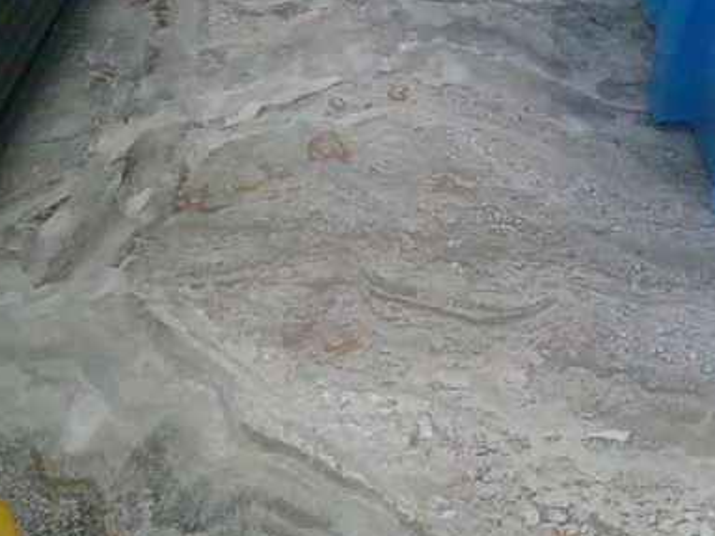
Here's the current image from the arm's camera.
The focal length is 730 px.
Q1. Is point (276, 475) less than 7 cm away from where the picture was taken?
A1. No.

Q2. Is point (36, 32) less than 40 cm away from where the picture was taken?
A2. Yes.

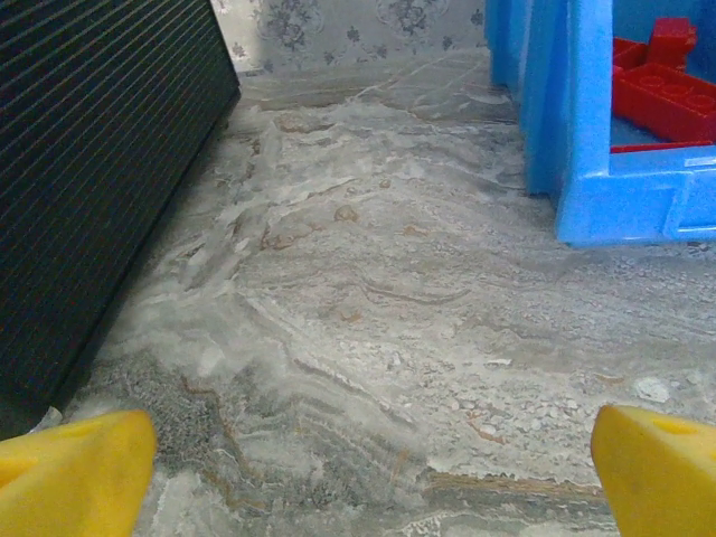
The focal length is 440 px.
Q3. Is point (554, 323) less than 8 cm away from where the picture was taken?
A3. No.

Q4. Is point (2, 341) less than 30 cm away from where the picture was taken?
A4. Yes.

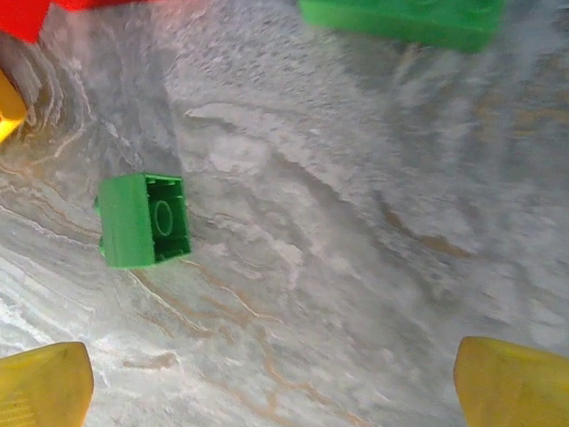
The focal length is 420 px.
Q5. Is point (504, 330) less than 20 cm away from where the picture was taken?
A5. Yes.

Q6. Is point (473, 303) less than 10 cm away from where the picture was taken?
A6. No.

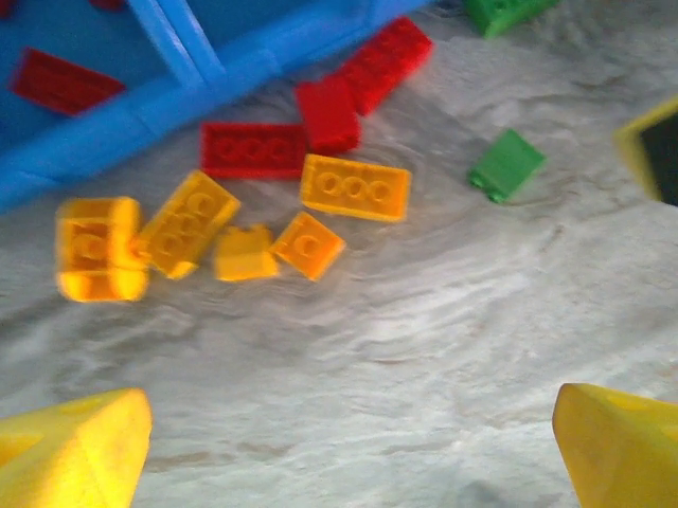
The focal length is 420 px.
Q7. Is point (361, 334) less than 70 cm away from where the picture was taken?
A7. Yes.

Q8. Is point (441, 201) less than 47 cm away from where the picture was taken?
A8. Yes.

